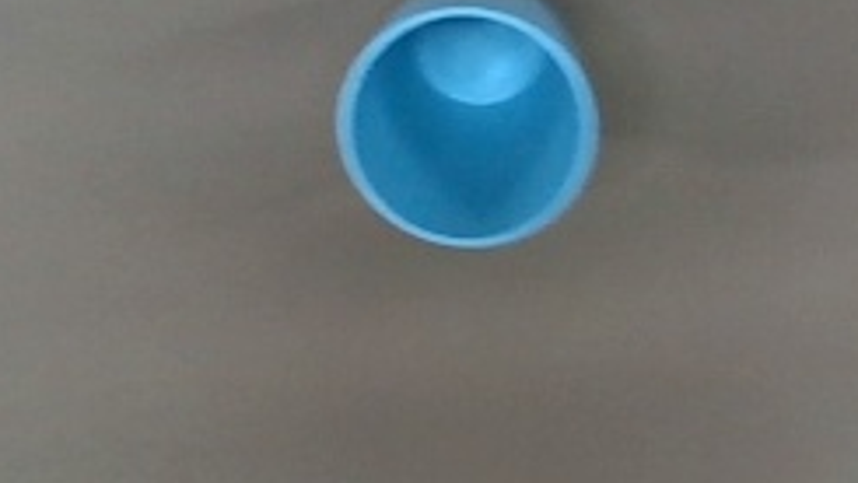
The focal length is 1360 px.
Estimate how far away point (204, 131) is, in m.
0.530
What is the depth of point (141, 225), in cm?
54.5
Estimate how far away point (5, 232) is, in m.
0.546
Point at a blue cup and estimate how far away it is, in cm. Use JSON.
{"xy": [464, 110], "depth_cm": 51.9}
